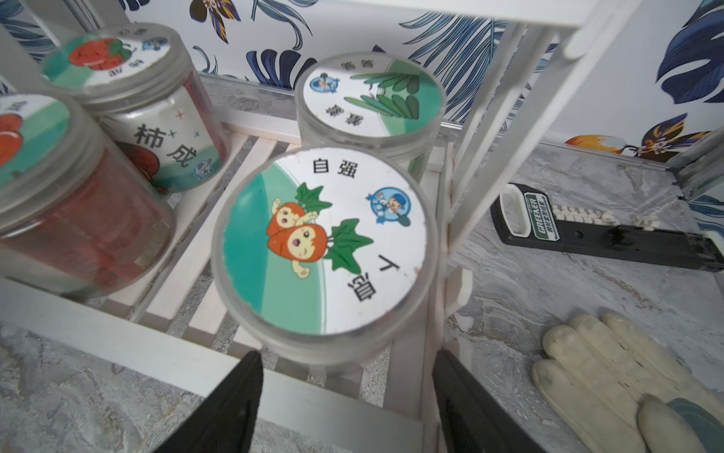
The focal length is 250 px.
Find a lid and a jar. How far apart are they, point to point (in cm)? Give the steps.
Lid: pixel (325, 249), depth ≈ 9.6 cm
Jar: pixel (124, 70), depth ≈ 15.0 cm
Difference in the image plane ≈ 15.6 cm
Depth difference = 15.0 − 9.6 = 5.4 cm
Total distance = √(difference in the image plane² + depth difference²) = √(15.6² + 5.4²) = 16.5 cm
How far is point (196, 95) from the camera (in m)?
0.18
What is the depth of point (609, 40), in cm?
6.9
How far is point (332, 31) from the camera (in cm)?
44.6
